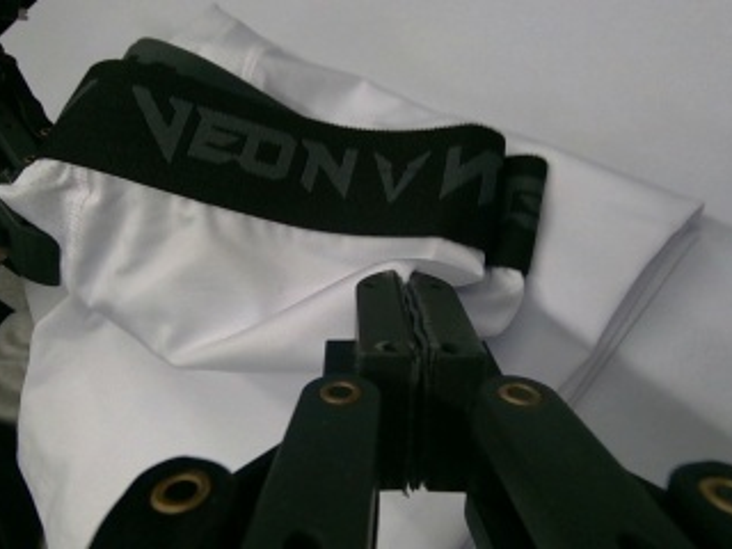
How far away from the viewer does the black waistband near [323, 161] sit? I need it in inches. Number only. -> 5.0
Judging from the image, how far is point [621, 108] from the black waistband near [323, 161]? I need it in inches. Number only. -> 3.8
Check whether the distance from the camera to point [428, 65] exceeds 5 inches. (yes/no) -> yes
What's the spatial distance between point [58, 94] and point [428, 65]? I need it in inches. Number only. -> 11.9
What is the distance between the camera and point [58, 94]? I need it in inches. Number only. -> 14.1
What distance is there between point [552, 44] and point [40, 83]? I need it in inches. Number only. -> 15.5
